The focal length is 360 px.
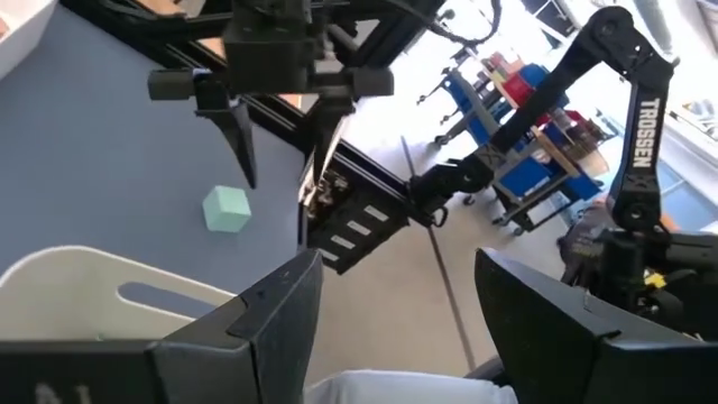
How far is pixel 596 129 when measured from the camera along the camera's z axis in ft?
11.31

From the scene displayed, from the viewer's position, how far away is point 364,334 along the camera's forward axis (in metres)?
1.57

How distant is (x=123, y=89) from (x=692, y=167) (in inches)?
191.11

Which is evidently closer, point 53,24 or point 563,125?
point 53,24

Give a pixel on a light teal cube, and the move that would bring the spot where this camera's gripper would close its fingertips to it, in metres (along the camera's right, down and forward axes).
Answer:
(227, 210), offset (-0.129, -0.015, 0.210)

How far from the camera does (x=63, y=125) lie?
0.29 meters

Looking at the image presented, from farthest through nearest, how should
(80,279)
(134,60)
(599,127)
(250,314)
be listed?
(599,127) → (134,60) → (80,279) → (250,314)

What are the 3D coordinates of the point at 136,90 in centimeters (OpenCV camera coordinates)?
(-23.3, -11.9, 37.1)

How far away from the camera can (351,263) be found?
2.201 feet

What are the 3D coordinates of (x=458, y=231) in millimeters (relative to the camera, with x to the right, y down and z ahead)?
(793, 216, 2992)

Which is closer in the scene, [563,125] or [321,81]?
[321,81]

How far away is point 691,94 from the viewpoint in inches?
145.25

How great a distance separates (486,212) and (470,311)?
171.6 centimetres

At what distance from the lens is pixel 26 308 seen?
157 millimetres

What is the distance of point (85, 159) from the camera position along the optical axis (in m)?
0.28

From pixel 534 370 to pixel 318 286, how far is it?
2.22 inches

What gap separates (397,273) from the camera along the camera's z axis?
205.0 centimetres

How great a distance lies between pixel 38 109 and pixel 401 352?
1.62 m
